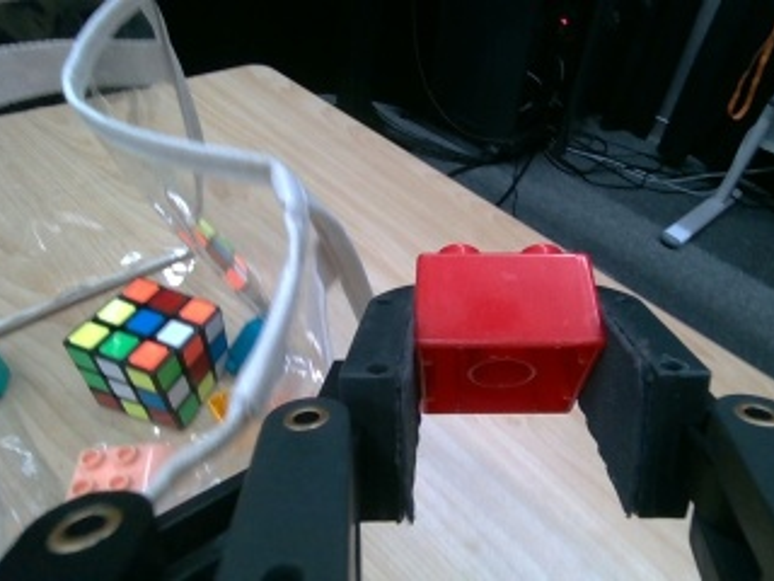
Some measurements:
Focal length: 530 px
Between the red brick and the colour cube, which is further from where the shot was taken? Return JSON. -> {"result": "colour cube"}
